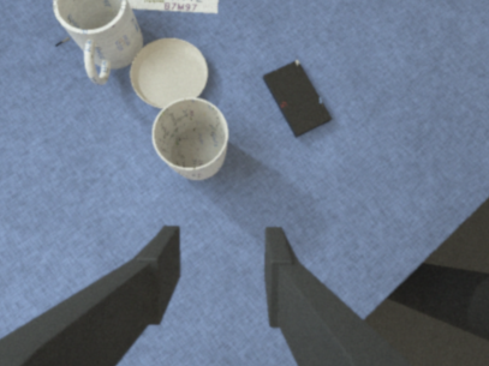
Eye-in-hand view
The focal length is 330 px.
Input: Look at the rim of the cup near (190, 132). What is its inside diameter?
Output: 2.8 in
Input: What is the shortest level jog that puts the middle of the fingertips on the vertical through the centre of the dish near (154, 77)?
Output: 8.6 in
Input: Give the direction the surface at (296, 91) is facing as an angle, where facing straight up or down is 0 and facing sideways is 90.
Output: 0 degrees
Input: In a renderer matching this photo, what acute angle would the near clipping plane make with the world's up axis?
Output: 81 degrees
